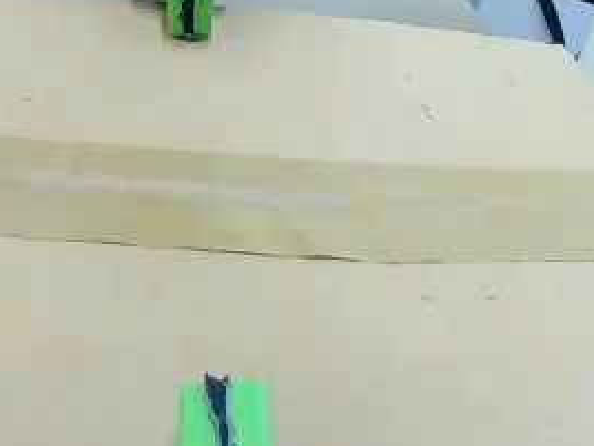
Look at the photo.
- Next, the distance between the spot at pixel column 541, row 16 and the spot at pixel column 149, row 262. Give it in cm.
= 190.0
- If I'm looking through this camera, how far away is the spot at pixel column 541, row 16? Give it in cm.
= 191.3
- The spot at pixel column 289, row 373 is how far from the camera? Give it in cm.
= 17.7
